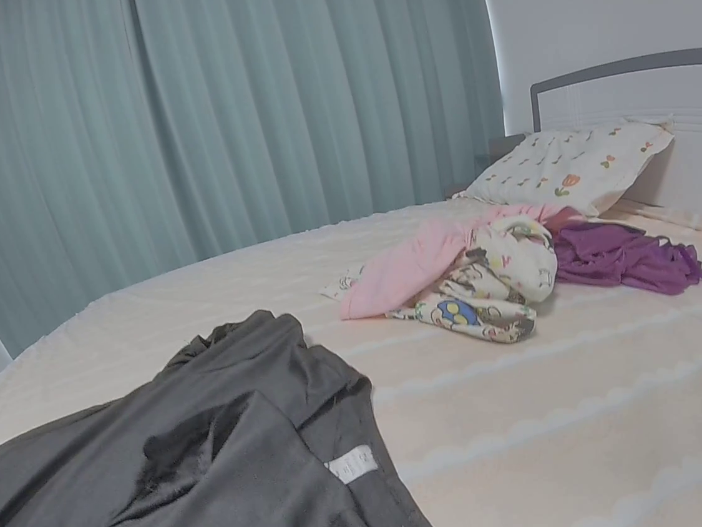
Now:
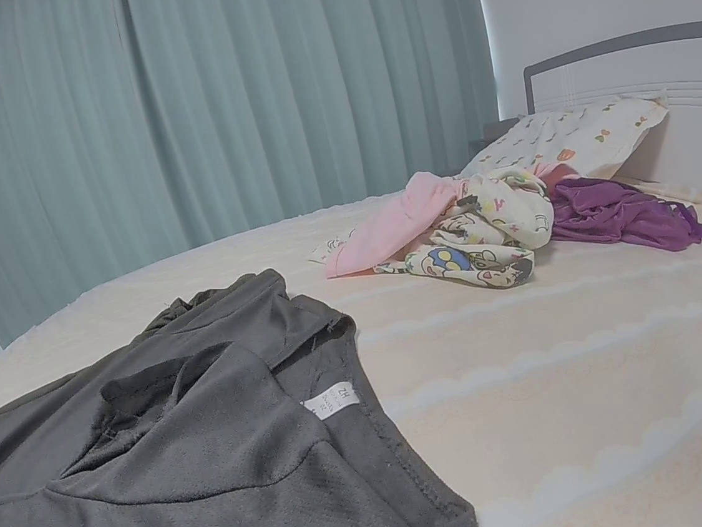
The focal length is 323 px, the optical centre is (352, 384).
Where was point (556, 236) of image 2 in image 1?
[559, 281]
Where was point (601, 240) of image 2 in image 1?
[602, 284]
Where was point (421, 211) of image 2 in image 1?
[432, 262]
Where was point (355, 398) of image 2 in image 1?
[374, 463]
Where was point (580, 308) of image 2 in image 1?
[575, 370]
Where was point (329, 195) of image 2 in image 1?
[335, 208]
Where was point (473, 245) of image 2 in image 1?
[480, 299]
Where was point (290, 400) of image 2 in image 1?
[316, 461]
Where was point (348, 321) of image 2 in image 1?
[364, 381]
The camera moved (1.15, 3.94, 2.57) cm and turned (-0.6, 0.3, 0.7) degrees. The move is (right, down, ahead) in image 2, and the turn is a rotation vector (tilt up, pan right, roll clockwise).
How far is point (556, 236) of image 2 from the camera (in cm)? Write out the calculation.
Same point in image 1: (559, 281)
Lens distortion: too large to triangulate
Estimated depth ~ 33.9 cm
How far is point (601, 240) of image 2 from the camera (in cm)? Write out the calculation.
Same point in image 1: (602, 284)
Lens distortion: too large to triangulate
Estimated depth ~ 31.0 cm
